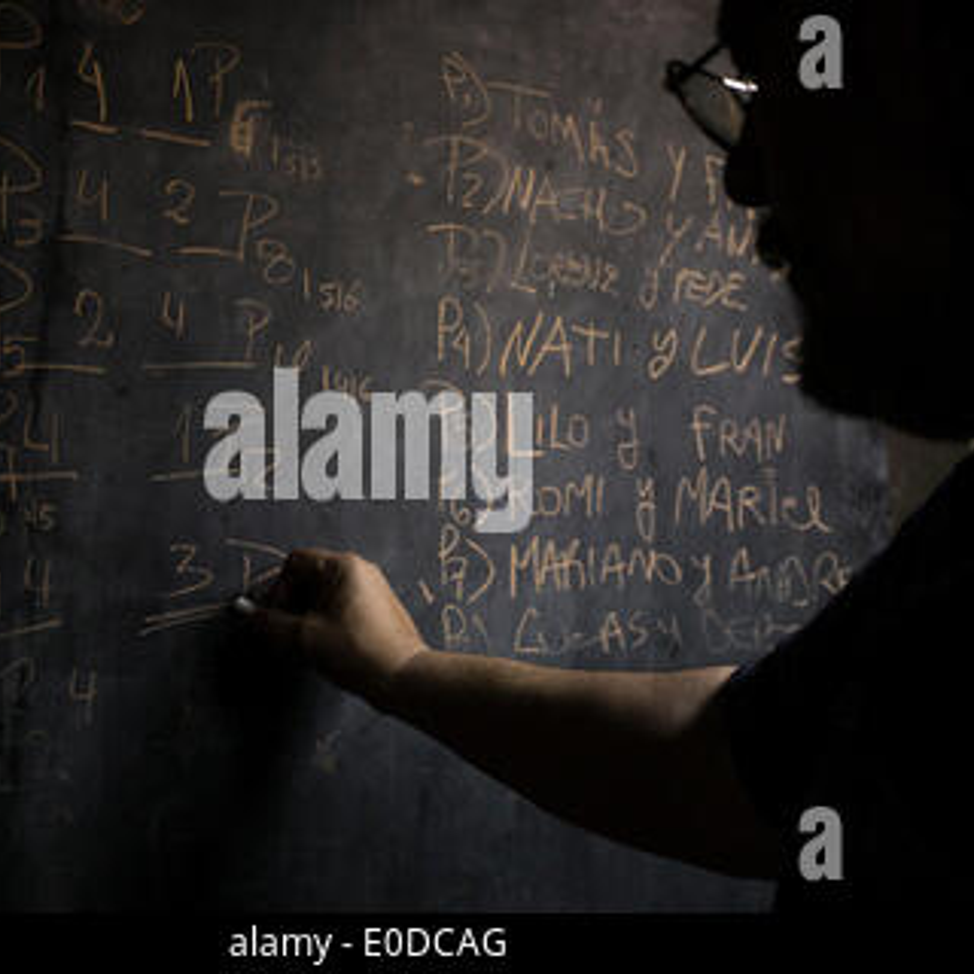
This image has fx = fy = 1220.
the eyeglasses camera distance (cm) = 57
